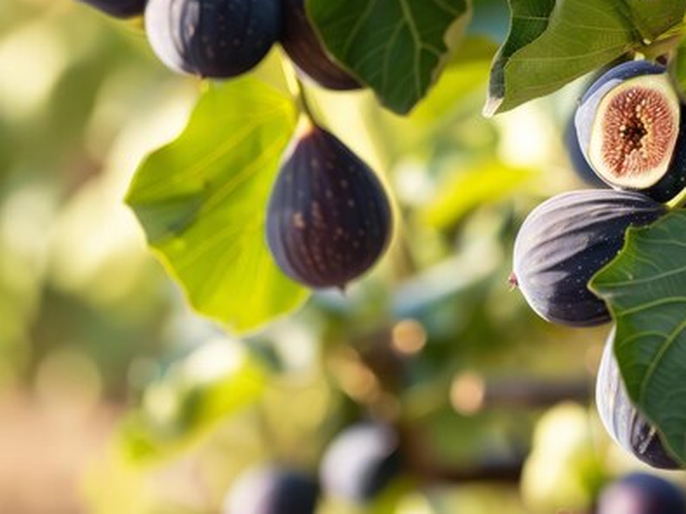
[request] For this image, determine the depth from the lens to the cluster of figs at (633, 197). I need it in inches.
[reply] The cluster of figs at (633, 197) is at a depth of 36.0 inches.
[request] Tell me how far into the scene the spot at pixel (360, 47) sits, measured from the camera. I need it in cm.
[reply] From the lens, the spot at pixel (360, 47) is about 102.5 centimeters away.
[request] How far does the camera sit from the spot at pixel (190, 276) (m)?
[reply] The estimated depth of the spot at pixel (190, 276) from the camera is 1.169 meters.
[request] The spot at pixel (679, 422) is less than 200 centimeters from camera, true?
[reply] Yes
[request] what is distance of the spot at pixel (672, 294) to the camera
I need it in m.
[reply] The camera sees the spot at pixel (672, 294) at a depth of 0.863 meters.
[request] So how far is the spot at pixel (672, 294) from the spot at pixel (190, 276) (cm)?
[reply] The spot at pixel (672, 294) and the spot at pixel (190, 276) sit about 37.8 centimeters from each other.
